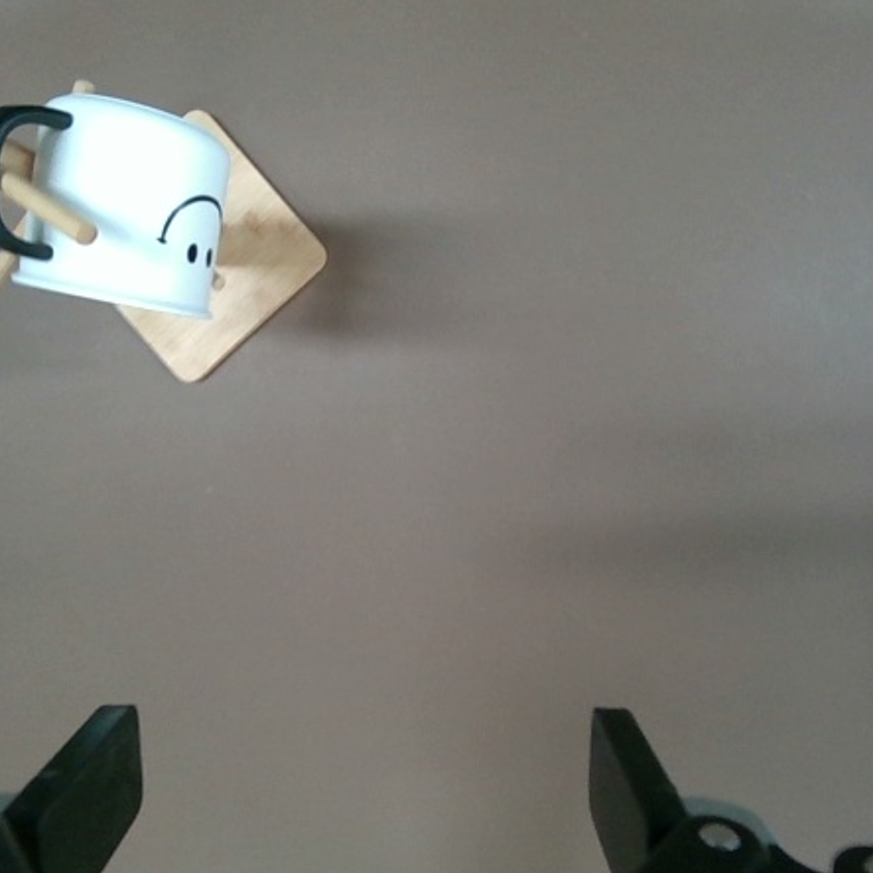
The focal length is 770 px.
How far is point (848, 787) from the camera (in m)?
0.64
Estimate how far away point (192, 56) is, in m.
0.61
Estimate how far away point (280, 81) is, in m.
0.61
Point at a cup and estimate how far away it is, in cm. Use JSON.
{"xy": [129, 166], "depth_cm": 33.0}
